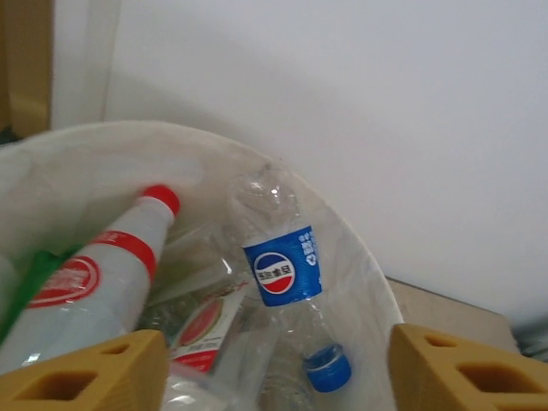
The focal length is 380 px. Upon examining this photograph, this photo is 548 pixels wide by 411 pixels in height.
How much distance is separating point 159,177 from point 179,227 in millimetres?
42

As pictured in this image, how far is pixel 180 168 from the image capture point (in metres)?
0.28

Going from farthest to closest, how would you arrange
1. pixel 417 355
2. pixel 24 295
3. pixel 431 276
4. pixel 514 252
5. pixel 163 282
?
pixel 431 276 > pixel 514 252 > pixel 163 282 > pixel 24 295 > pixel 417 355

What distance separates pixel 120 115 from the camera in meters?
0.48

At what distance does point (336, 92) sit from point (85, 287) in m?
0.34

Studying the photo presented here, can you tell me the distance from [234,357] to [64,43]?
1.299ft

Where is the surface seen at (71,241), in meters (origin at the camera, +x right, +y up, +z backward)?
(-0.148, -0.026, -0.271)

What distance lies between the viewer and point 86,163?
0.745 feet

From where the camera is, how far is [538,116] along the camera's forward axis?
43.9 centimetres

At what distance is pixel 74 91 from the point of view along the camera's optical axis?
1.509 feet

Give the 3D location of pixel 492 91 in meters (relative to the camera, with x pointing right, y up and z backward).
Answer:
(0.246, 0.128, -0.420)

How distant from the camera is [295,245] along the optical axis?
23.1cm

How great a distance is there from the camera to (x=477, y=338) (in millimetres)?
712

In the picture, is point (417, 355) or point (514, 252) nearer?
point (417, 355)

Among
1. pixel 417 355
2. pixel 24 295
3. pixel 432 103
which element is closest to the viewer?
pixel 417 355

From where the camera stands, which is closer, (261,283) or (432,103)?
(261,283)

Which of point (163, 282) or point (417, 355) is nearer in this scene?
point (417, 355)

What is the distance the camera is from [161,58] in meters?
0.42

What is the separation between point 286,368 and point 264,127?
1.022 feet

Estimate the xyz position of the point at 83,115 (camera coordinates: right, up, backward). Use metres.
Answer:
(-0.250, 0.118, -0.486)

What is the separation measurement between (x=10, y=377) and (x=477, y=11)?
1.440 feet

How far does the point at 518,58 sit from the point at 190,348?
1.386 ft

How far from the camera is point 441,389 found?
0.06 m
